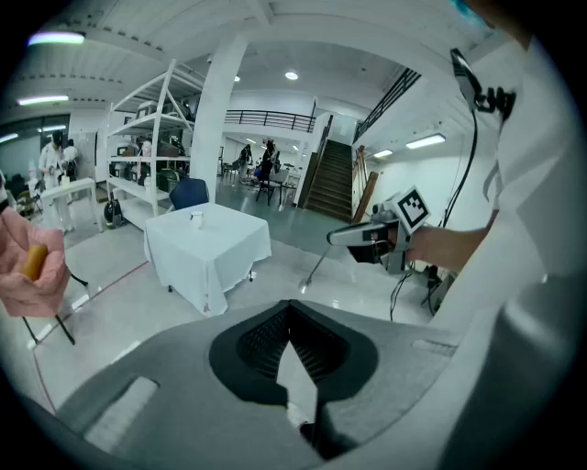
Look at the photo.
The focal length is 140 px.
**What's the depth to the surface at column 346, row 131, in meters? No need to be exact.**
5.43 meters

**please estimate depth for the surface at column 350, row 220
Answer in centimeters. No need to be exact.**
332 centimeters

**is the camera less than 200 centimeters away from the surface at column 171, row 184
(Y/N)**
Y

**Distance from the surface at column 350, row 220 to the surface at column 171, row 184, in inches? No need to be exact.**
140 inches

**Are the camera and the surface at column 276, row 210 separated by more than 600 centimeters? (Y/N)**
N

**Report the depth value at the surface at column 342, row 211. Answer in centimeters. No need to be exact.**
340 centimeters

